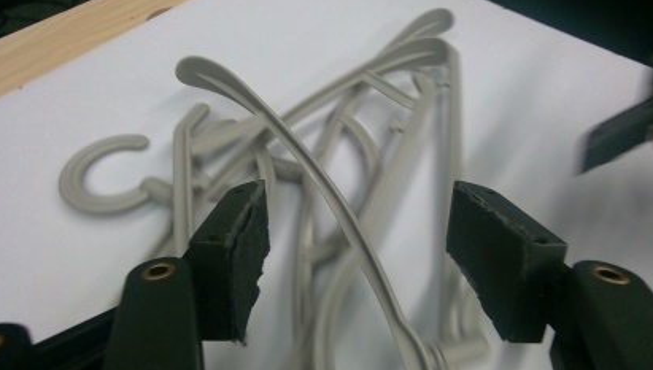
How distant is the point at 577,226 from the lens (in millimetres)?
240

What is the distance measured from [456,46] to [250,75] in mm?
203

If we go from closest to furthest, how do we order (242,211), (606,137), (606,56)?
(242,211), (606,137), (606,56)

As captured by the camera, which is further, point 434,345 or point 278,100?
point 278,100

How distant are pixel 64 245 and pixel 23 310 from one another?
3.6 centimetres

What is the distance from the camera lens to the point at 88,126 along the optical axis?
24.2cm

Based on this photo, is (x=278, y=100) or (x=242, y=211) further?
(x=278, y=100)

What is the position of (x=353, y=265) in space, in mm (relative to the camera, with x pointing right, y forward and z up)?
(16, 206, -48)

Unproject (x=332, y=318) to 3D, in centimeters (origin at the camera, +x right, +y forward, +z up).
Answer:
(0.3, 19.0, -7.3)

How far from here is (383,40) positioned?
33.1 cm

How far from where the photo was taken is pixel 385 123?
0.273 metres

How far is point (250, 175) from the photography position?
233 mm

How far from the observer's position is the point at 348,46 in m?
0.320

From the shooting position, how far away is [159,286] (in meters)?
0.062

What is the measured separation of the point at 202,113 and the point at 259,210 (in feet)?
0.599

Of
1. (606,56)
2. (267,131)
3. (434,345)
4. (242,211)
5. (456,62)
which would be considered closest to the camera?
(242,211)

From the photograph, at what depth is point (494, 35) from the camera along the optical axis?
1.161 ft

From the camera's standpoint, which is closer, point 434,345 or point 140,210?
point 434,345

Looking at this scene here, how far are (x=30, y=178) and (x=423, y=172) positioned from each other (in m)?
0.258

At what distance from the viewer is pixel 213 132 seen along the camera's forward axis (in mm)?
232

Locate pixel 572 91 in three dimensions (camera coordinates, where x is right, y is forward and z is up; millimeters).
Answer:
(231, 318, 88)

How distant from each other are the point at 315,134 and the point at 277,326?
0.137m

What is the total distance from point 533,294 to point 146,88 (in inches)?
11.23
